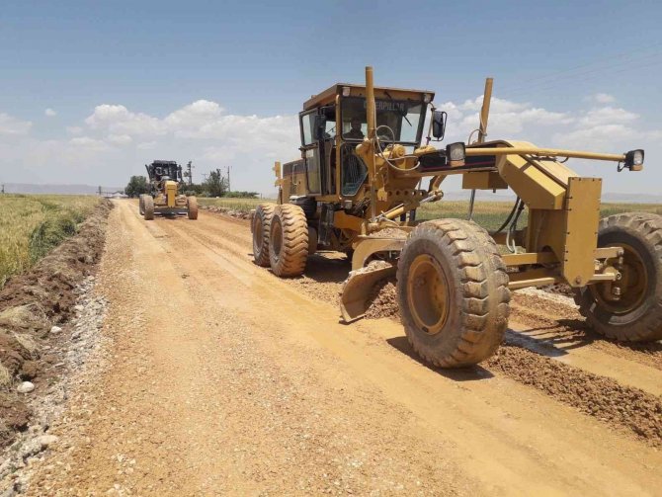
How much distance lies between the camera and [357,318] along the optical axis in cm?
566

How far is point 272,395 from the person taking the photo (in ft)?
12.1

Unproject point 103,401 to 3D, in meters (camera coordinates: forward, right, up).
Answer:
(3.56, -1.67, -1.12)

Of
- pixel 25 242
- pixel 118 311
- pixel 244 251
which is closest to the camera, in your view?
pixel 118 311

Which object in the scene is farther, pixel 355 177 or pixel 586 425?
pixel 355 177

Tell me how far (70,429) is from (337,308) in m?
3.63

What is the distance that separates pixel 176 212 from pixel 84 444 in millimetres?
22321

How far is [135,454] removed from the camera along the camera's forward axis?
114 inches

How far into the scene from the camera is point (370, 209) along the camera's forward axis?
6.98m

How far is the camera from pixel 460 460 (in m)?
2.82

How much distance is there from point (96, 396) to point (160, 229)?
47.9ft

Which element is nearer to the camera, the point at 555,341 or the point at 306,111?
the point at 555,341

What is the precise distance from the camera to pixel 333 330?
5.34 metres

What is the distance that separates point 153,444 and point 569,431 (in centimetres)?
264

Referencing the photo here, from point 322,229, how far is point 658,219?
5111 mm

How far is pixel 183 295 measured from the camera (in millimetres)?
6984

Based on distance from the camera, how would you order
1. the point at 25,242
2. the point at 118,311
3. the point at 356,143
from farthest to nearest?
the point at 25,242 > the point at 356,143 > the point at 118,311

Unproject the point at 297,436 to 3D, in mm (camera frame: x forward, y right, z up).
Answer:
(3084, -211, -1194)

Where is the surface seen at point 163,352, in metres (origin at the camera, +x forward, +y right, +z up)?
(4.62, -1.60, -0.99)

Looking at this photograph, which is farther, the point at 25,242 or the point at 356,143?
the point at 25,242

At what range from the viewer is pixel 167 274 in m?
8.61

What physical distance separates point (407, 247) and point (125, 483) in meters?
2.89

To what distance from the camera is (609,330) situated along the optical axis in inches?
186
